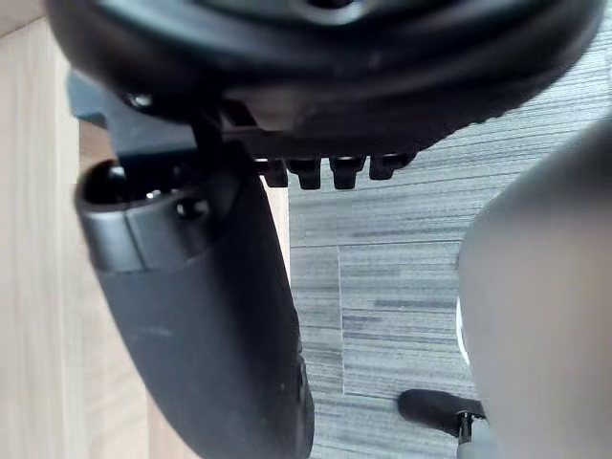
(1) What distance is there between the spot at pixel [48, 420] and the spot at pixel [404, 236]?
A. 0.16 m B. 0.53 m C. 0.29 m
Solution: B
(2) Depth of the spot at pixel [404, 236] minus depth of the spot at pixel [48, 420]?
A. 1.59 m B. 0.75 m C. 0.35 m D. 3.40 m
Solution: C
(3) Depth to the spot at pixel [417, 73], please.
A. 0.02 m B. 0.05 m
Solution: B
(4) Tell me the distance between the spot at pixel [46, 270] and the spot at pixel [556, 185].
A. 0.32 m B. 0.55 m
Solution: A
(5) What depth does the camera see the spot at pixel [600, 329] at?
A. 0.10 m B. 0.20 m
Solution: A
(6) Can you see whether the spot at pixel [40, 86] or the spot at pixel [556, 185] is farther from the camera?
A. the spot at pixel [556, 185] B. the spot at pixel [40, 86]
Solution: B
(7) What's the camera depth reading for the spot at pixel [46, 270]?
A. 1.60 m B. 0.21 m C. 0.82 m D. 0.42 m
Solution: B
